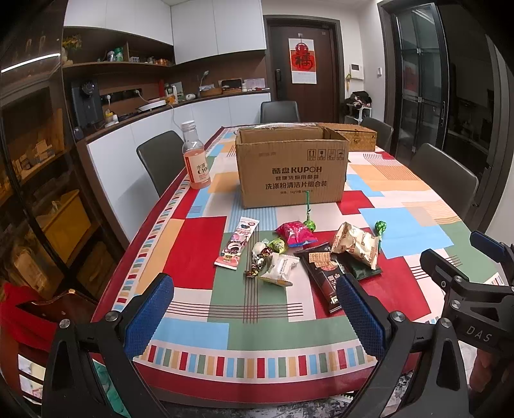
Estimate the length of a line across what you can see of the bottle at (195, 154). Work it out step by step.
Actual size ≈ 6.1 cm
Endpoints: (183, 157), (205, 152)
Size in the image = √((205 - 183)² + (157 - 152)²) = 23 px
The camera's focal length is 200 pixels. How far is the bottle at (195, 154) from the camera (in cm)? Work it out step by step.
Depth = focal length × actual size / size in the image = 200 × 6.1 / 23 = 53.0 cm
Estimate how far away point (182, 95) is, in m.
2.045
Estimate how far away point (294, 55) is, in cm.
186.8
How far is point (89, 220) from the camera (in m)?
0.843
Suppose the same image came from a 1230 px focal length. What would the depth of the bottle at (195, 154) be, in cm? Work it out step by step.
Depth = focal length × actual size / size in the image = 1230 × 6.1 / 23 = 326.2 cm
